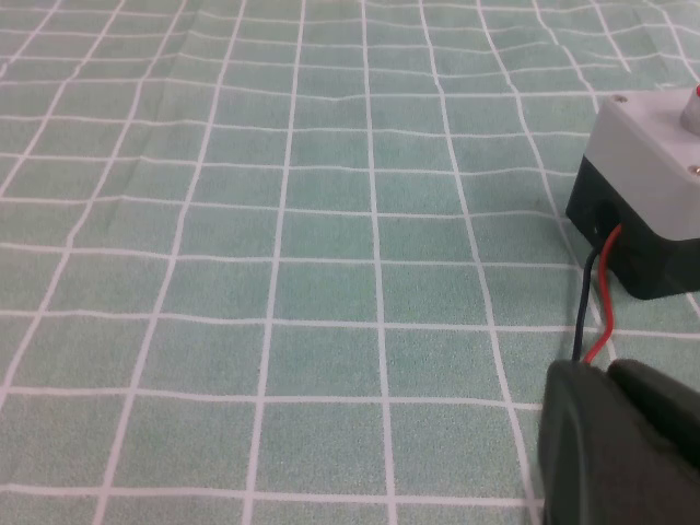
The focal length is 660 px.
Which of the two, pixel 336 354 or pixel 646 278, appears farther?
pixel 646 278

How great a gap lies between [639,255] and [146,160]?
0.257m

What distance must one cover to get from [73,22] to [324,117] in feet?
0.761

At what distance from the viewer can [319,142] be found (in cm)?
38.8

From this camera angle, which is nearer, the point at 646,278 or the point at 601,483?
the point at 601,483

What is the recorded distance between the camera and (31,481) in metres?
0.229

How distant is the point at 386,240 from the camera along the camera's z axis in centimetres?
32.6

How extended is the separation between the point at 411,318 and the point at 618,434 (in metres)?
0.199

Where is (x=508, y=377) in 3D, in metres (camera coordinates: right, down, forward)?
(0.066, 0.043, 0.266)

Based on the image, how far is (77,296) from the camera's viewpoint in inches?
11.52

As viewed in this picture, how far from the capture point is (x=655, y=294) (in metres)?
0.300

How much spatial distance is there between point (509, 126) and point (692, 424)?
0.338m

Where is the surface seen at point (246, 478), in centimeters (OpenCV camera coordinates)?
(-3.3, 7.2, 23.1)

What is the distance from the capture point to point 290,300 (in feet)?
0.965

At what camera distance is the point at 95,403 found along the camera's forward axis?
0.253 metres

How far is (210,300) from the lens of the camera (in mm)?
293

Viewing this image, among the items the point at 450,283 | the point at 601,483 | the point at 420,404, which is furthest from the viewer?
the point at 450,283
